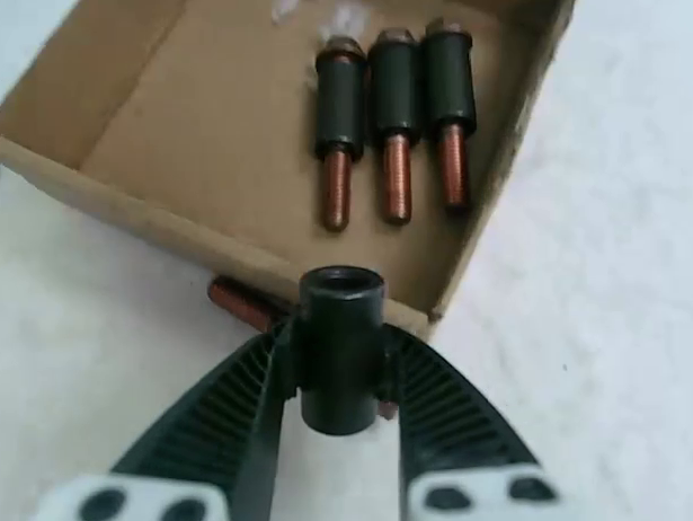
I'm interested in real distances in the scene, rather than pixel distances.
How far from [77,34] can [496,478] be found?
0.238 metres

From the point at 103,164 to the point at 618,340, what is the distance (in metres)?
0.240

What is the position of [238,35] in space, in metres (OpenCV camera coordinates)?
(-0.056, -0.116, 0.266)

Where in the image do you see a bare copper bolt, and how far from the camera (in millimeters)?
(239,305), 199 millimeters

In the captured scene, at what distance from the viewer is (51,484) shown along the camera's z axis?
18.9 centimetres

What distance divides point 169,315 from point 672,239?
22.1cm

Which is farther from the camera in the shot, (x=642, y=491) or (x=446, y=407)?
(x=642, y=491)

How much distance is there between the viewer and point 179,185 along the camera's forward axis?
0.236m

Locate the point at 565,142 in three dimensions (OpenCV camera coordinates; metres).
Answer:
(0.106, -0.057, 0.245)

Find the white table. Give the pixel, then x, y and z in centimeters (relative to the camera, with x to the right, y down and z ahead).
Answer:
(614,252), at (11.9, -0.4, 22.4)

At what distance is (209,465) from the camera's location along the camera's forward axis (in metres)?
0.083

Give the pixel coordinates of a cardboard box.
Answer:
(153, 204)

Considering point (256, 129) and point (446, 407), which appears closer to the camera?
point (446, 407)

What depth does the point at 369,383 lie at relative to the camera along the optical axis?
121 millimetres

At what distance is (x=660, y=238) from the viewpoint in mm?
226

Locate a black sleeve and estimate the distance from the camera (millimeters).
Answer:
[343,373], 118 millimeters

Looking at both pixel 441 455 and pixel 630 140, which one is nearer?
pixel 441 455

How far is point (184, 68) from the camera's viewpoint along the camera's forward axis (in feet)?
0.851

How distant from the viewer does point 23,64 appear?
0.814 ft

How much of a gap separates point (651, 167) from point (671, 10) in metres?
0.100

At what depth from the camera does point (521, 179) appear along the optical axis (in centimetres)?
23.6
